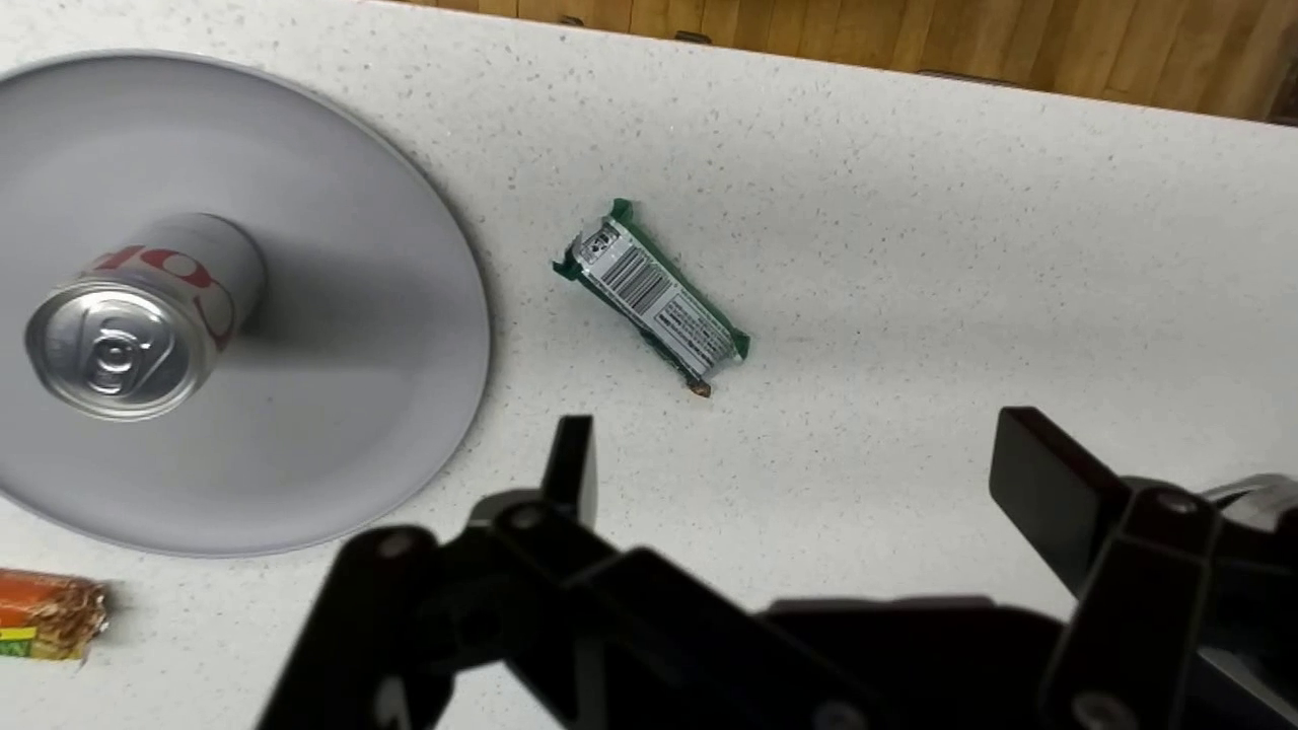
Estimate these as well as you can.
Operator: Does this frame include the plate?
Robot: Yes.
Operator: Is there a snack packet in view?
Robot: Yes.
